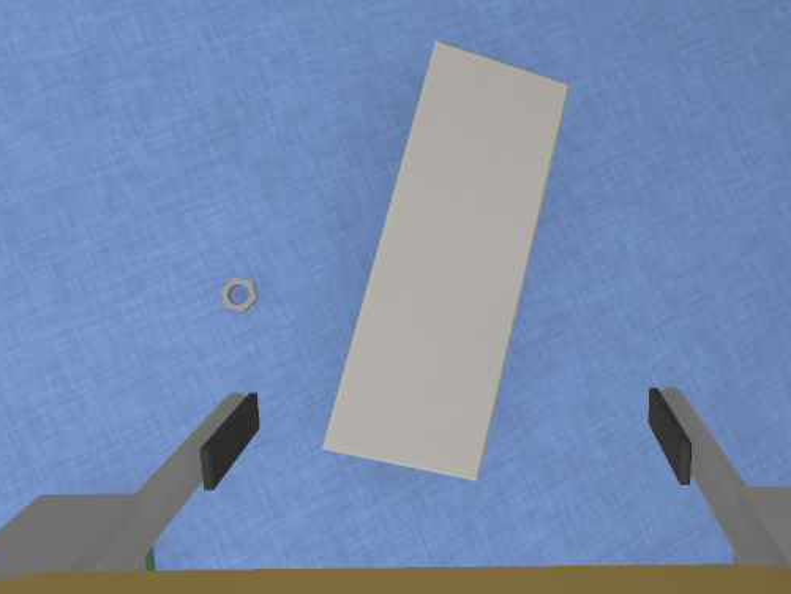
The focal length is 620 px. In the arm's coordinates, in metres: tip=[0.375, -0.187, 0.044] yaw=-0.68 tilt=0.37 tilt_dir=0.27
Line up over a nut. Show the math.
Nut: pixel (231, 286)
Going straight down, the gripper lands at: (414, 370)
Error right in the image ≈ -0.075 m
Error up in the image ≈ 0.035 m
Image right, in the arm's axes = (cos(yaw), sin(yaw)) = (cos(-0.68), sin(-0.68)) = (0.778, -0.629)
Image up, in the arm's axes = (-sin(yaw), cos(yaw)) = (0.629, 0.778)
Move = error right * image right + error up * image up = -0.075 * (0.778, -0.629) + 0.035 * (0.629, 0.778) = (-0.036, 0.074) m
Goal = tip + move = (0.375, -0.187) + (-0.036, 0.074) = (0.339, -0.113) m
Length of the move = sqrt((-0.036)^2 + 0.074^2) = 0.082 m
Lined up already (within 0.02 m)? 0.082 >= 0.02, so no
